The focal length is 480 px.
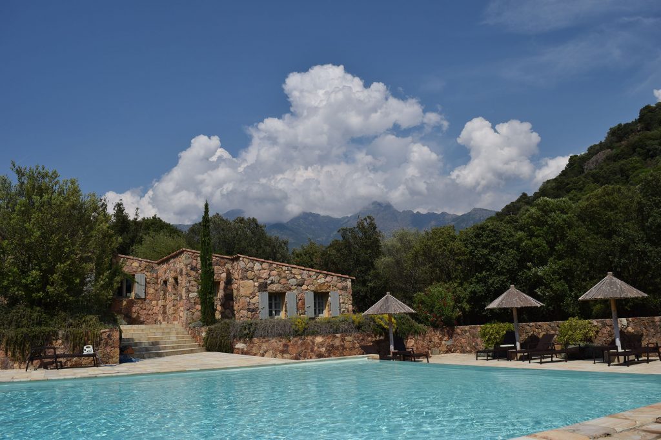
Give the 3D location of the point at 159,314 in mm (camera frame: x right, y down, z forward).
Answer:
(-8505, 4711, 23781)

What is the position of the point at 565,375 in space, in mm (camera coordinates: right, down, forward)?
(5579, 3696, 11320)

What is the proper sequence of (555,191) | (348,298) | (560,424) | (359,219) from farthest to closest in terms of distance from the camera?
(555,191) > (359,219) > (348,298) > (560,424)

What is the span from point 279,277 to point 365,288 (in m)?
11.4

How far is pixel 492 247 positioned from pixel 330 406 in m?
18.5

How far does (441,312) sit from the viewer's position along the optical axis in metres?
19.7

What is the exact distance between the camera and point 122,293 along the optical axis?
2311cm

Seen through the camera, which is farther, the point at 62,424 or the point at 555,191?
the point at 555,191

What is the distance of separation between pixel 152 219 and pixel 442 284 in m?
29.7

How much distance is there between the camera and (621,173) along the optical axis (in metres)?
39.9

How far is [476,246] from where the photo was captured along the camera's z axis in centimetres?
2552

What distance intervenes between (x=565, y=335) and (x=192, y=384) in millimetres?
11217

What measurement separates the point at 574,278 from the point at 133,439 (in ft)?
73.7

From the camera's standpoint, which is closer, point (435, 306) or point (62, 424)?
point (62, 424)

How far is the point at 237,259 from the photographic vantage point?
842 inches

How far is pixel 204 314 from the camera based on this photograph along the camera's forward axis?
64.7ft

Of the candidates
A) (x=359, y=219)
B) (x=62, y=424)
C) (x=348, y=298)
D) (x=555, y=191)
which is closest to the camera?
(x=62, y=424)

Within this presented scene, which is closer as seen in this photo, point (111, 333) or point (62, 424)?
point (62, 424)

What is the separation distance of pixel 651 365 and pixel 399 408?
24.7ft

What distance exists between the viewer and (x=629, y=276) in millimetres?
21047

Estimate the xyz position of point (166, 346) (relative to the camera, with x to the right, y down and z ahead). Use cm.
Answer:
(-623, 480, 1817)

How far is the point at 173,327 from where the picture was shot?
20.4 m

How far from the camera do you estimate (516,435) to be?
6.28 metres
